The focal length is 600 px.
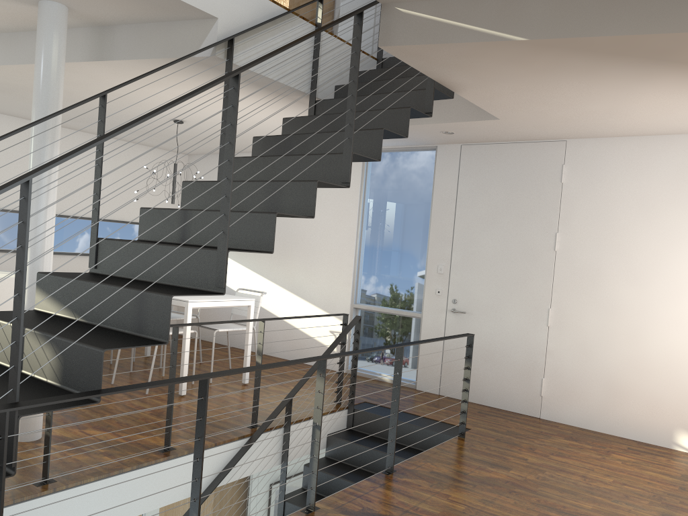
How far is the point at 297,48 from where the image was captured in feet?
12.3

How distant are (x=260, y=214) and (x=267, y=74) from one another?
4.79 ft

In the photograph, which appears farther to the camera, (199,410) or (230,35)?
(230,35)

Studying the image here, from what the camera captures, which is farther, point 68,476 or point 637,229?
point 637,229

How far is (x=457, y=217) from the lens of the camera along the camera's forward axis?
5.16 metres

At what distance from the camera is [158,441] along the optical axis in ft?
11.4

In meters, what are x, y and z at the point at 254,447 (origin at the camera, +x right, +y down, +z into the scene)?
(-0.57, 1.11, 3.79)

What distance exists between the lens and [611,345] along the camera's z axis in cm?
441

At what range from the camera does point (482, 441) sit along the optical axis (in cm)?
398

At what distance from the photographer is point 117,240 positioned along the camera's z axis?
8.72ft

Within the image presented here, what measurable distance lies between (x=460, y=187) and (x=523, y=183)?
0.55 m

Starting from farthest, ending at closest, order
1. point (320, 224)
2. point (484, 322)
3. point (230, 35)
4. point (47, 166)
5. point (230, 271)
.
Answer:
point (230, 271), point (320, 224), point (484, 322), point (230, 35), point (47, 166)

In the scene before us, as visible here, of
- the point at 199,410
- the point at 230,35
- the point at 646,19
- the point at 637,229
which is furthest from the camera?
the point at 637,229

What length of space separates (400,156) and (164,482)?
357 centimetres

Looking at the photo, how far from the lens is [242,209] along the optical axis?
9.48ft

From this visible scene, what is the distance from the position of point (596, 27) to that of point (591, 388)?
9.30ft

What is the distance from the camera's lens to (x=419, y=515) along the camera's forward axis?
2.77 metres

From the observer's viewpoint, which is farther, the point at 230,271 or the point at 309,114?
the point at 230,271

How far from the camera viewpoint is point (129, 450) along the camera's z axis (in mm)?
3292

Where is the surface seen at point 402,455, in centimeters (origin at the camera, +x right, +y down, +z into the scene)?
(40, 125, 409)

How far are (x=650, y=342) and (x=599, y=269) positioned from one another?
2.08ft

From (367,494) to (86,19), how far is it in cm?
306

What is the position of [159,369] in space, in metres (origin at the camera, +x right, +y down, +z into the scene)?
(-1.65, 0.86, 5.32)
